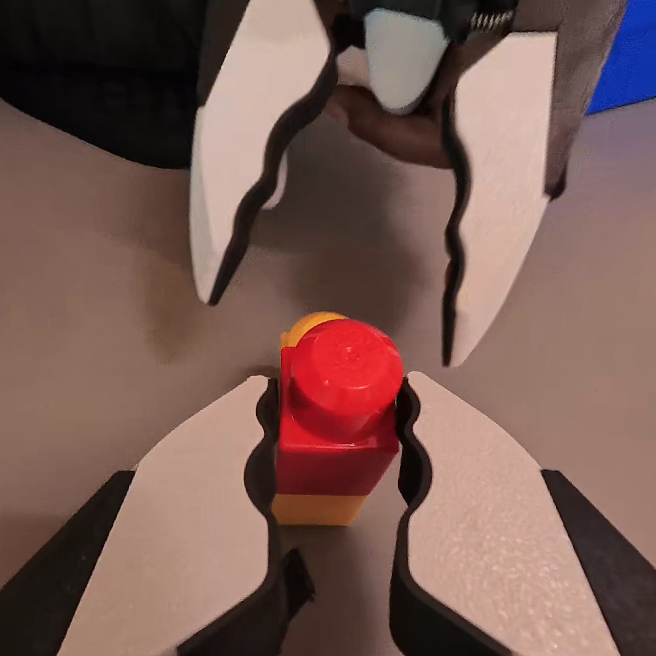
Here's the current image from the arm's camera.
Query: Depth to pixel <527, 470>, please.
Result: about 8.9 centimetres
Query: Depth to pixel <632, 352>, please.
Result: about 23.0 centimetres
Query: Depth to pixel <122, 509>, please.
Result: about 8.1 centimetres
